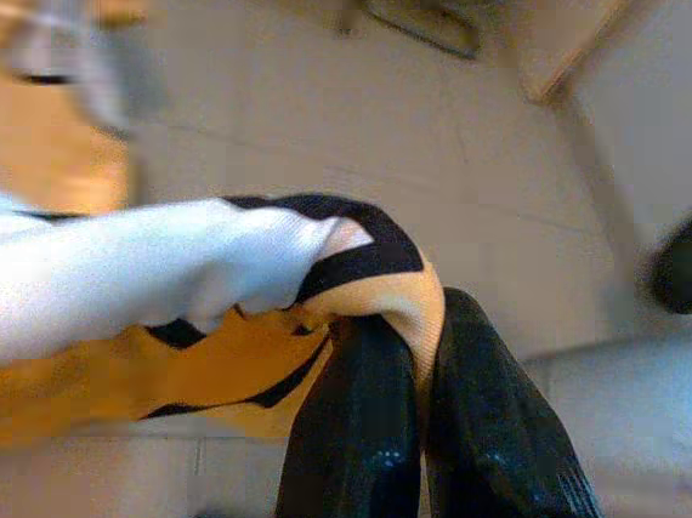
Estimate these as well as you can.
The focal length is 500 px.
Estimate, in the real 3D scene, the distance from pixel (20, 284) to the cloth at (217, 322). Give it in cm. A rough figure will do.
3 cm.
Distance of pixel (430, 328) from the lens, in cm? A rough figure will do.
7 cm.
I'm trying to figure out if the cloth at (217, 322) or pixel (6, 11) is closer to the camera. Which?
The cloth at (217, 322).
From the camera, how far is pixel (68, 125), in cm? A rough figure will do.
39 cm.
closer one? pixel (171, 487) / pixel (557, 428)
Pixel (557, 428).
From this vantage point, how far off is pixel (368, 242), in cm? A rough figure will do.
8 cm.
Straight-line distance, pixel (68, 125) to pixel (6, 11), in cm? A rough figure will do.
9 cm.
How far away does pixel (20, 284) sit from the point where this was shot, in cm? A rough figure will do.
7 cm.
